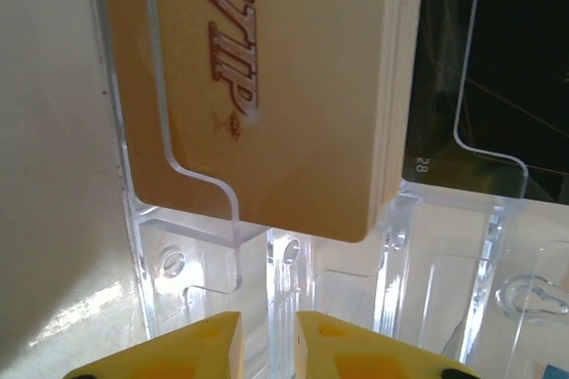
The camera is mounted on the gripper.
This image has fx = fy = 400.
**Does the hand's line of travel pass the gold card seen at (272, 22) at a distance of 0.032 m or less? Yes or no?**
no

